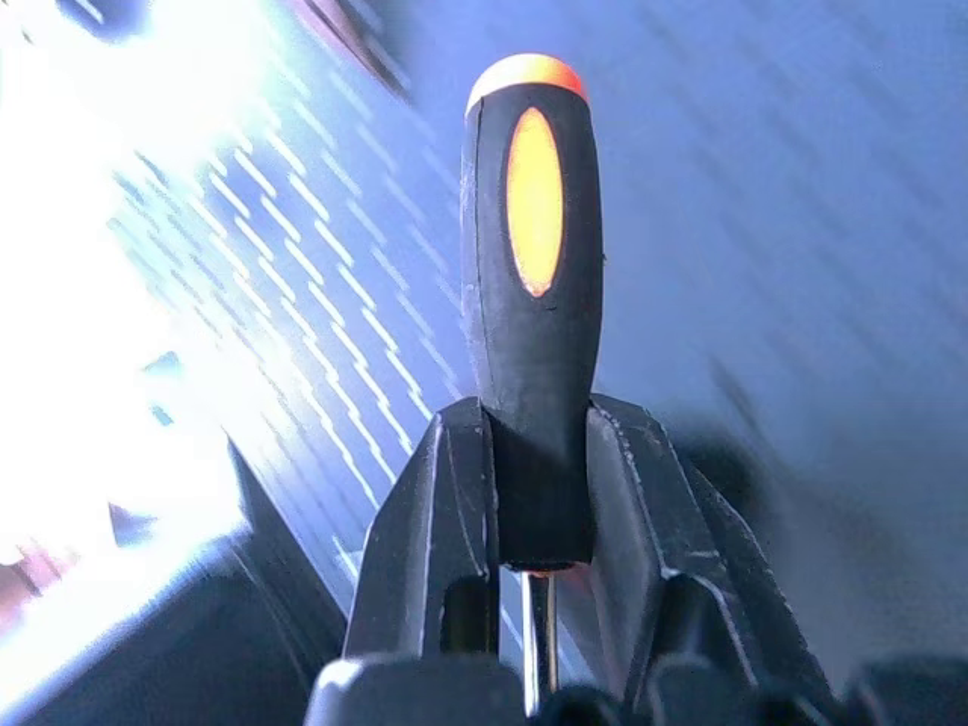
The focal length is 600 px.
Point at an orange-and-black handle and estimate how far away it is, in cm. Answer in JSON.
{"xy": [530, 170], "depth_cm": 8.9}
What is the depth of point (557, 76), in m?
0.09
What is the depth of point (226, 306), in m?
0.38
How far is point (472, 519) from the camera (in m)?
0.07
